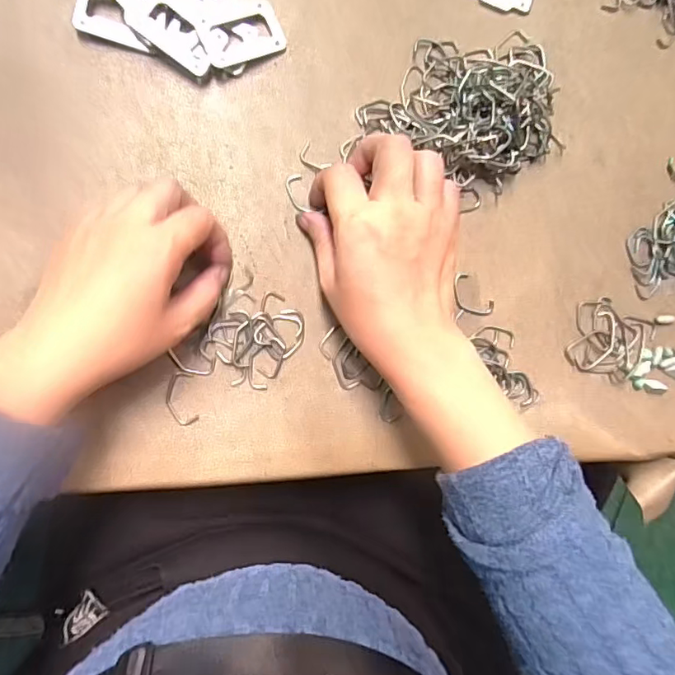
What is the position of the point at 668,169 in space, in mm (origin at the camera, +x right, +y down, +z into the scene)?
(237, -121, 371)

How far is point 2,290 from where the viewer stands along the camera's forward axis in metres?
0.304

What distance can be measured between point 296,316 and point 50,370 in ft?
0.469

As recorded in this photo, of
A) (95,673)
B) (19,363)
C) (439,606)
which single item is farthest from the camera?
(439,606)

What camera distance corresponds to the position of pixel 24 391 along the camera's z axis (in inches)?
8.98

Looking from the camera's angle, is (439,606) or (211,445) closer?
(211,445)

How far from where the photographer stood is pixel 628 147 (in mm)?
365

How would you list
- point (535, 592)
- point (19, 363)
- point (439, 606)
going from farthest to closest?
point (439, 606), point (535, 592), point (19, 363)

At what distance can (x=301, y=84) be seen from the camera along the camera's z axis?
328mm

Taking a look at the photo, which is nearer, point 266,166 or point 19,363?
point 19,363

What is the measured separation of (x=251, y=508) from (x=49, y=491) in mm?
144

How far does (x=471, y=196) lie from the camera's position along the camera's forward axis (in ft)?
1.130

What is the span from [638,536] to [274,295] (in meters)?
1.273

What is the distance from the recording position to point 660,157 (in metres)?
0.369

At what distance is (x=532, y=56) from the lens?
0.349 m

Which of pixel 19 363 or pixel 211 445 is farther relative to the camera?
pixel 211 445

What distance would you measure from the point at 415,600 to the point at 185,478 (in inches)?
7.11

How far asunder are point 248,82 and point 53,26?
0.395ft

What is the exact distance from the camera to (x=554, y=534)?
0.823 feet

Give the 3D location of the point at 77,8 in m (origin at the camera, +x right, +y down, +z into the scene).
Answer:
(-0.156, -0.197, 0.298)

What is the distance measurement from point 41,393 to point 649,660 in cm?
29.0

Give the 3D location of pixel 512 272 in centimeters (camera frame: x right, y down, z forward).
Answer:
(11.8, -4.5, 35.3)

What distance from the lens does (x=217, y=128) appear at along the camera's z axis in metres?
0.320
